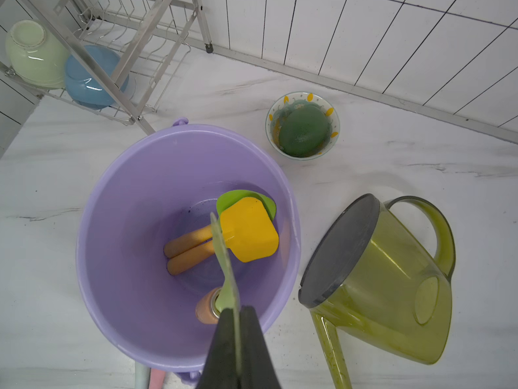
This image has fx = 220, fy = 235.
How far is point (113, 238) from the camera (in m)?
0.244
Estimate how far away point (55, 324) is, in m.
0.356
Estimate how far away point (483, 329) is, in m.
0.324
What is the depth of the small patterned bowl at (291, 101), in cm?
36.6
